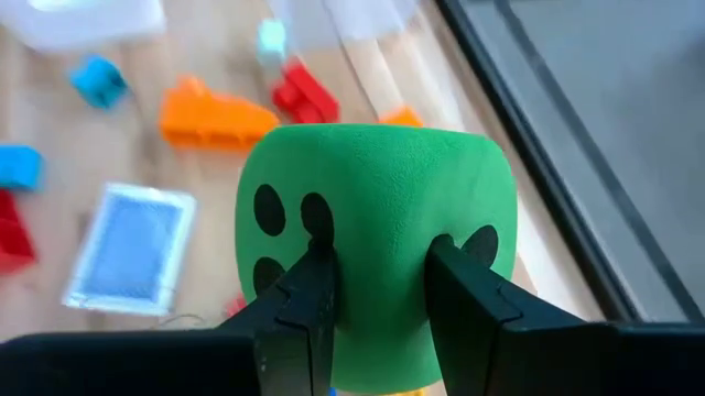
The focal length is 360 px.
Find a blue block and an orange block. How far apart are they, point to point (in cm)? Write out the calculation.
Blue block: at (96, 78), depth ≈ 29.3 cm
Orange block: at (212, 120), depth ≈ 29.6 cm
Difference across the image ≈ 10.1 cm
Depth difference = 29.6 - 29.3 = 0.3 cm
Distance = √(difference across the image² + depth difference²) = √(10.1² + 0.3²) = 10.1 cm
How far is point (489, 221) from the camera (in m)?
0.112
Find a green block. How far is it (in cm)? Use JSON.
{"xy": [412, 183], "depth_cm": 8.8}
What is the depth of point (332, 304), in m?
0.079
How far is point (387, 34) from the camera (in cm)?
40.8
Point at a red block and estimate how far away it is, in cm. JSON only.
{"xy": [18, 254], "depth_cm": 24.7}
